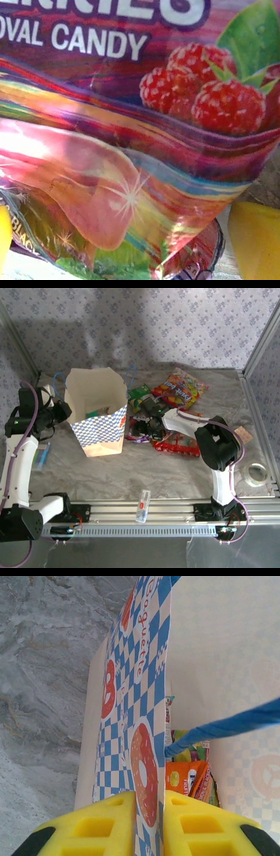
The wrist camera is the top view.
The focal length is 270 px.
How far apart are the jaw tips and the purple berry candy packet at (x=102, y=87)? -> The distance separating the purple berry candy packet at (x=102, y=87) from the fingertips is 0.057 m.
